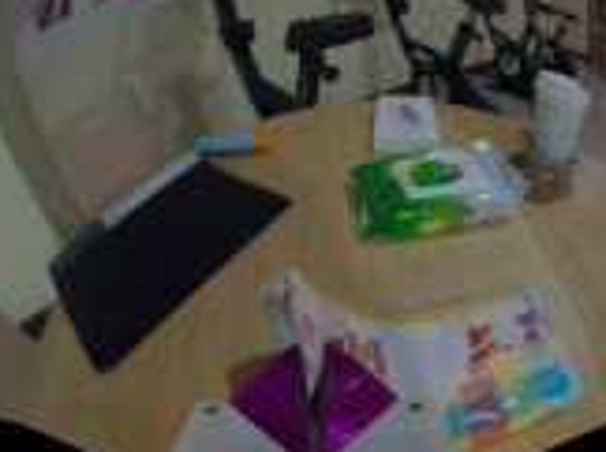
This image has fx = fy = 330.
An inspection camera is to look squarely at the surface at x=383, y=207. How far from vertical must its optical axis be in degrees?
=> 25 degrees.
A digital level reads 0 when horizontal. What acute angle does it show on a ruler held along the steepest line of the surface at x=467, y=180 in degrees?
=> 3 degrees.
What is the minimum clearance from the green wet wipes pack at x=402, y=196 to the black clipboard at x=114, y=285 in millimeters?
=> 82 millimetres.
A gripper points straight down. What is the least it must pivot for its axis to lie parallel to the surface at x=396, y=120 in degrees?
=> 88 degrees.
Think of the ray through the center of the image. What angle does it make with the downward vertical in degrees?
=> 48 degrees.
